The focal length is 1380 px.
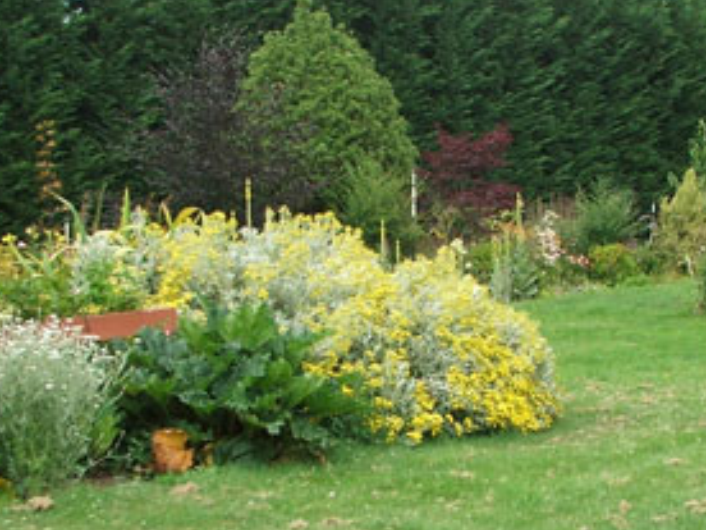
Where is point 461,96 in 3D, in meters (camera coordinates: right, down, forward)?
(1.96, -3.05, 24.76)

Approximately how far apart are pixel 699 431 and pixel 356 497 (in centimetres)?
246

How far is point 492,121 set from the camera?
25.1 metres

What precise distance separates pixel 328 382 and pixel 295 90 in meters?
13.5

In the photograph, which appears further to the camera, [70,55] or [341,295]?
[70,55]

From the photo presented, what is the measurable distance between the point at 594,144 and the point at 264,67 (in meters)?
8.78

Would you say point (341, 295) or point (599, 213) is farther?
point (599, 213)

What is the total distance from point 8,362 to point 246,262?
2.42 metres

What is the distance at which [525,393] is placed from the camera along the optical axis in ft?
27.3

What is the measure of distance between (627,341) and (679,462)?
6313mm

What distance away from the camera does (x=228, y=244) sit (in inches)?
351

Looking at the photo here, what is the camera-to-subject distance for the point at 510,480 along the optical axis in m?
6.56

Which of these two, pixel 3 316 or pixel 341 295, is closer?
pixel 3 316

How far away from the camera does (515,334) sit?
8.54 m

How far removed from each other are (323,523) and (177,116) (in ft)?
41.2

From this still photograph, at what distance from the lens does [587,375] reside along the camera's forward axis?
10827mm

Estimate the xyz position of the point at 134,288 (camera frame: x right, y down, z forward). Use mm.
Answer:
(-1280, 135, 8180)

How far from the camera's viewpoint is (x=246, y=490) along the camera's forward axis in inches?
252

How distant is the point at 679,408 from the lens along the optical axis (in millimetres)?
8722

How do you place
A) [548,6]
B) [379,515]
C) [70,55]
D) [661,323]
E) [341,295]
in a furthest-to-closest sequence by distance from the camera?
[548,6] > [70,55] > [661,323] > [341,295] > [379,515]

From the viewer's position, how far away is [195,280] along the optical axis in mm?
8598

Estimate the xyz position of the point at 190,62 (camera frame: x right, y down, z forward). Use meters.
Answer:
(-2.42, -3.02, 20.75)

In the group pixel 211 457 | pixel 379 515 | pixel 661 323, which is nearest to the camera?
pixel 379 515
